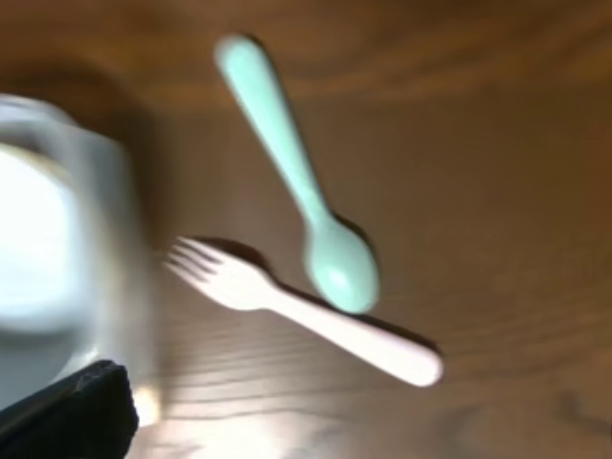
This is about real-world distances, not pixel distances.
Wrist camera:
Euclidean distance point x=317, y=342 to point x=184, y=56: 17 centimetres
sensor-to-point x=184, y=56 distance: 29 centimetres
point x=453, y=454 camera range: 32 centimetres
